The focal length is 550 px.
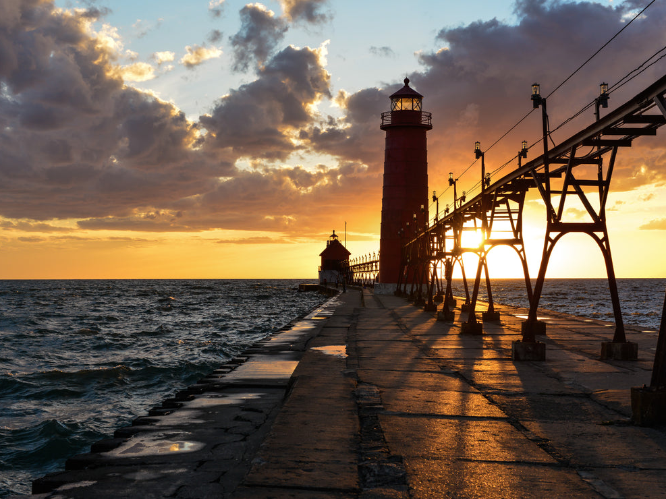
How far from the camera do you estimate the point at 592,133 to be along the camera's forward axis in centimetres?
1031

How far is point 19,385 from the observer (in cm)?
1602

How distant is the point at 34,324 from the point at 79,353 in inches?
663

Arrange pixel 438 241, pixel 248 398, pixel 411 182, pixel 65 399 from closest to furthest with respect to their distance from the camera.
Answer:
pixel 248 398 < pixel 65 399 < pixel 438 241 < pixel 411 182

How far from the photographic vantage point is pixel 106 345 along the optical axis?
82.1ft

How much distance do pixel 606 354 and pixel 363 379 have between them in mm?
5641

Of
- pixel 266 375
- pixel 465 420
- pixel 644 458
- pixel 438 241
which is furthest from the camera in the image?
pixel 438 241

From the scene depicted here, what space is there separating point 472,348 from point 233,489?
1023 cm

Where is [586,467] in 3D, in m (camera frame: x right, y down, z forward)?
(2.12, 1.83, 4.59)

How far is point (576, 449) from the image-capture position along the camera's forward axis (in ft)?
16.9

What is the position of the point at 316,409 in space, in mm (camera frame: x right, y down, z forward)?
(-195, 1847, 6300)

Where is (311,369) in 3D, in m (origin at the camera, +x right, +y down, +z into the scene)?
(-0.37, 2.05, 9.34)

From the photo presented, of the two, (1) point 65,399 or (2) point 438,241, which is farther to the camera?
(2) point 438,241

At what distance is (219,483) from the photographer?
170 inches

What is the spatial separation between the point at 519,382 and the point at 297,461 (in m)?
5.54

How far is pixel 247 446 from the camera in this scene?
5.55 m

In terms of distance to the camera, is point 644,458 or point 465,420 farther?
point 465,420

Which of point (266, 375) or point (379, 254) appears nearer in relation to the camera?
point (266, 375)

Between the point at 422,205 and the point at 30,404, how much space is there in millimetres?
34857

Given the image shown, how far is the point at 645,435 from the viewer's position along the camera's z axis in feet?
18.6

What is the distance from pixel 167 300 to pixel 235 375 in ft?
218

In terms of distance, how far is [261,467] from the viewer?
4260 millimetres

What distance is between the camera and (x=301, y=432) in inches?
209
